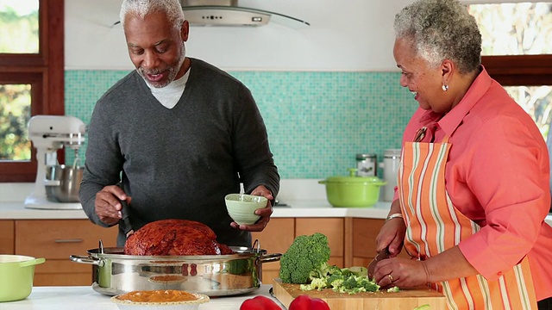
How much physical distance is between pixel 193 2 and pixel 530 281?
8.61ft

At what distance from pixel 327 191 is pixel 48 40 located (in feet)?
5.55

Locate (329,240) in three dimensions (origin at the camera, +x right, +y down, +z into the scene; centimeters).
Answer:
(26, 41, 405)

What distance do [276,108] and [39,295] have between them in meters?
2.64

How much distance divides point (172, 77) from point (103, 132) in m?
0.29

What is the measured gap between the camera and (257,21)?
166 inches

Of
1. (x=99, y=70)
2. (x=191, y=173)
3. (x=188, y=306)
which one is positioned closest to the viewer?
(x=188, y=306)

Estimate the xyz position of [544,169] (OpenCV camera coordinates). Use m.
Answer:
(0.61, 0.03, 1.92)

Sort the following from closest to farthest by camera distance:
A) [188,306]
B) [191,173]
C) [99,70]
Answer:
[188,306] < [191,173] < [99,70]

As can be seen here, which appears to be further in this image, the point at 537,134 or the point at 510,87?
the point at 510,87

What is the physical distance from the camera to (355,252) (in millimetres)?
4031

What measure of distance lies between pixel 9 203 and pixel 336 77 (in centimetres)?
187

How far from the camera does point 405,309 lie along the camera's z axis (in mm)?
1818

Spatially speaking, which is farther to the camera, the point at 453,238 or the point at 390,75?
the point at 390,75

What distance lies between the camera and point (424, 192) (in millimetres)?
2002

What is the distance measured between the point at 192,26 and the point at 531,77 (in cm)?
185

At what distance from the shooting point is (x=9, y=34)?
178 inches

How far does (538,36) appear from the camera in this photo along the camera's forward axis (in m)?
4.54

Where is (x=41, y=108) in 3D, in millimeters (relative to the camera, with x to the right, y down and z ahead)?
(-1265, -254, 4535)

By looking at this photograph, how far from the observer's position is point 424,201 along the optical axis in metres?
2.00

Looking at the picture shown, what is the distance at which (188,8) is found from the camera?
4086 mm

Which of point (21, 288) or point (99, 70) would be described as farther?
point (99, 70)

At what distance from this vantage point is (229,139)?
2635 mm
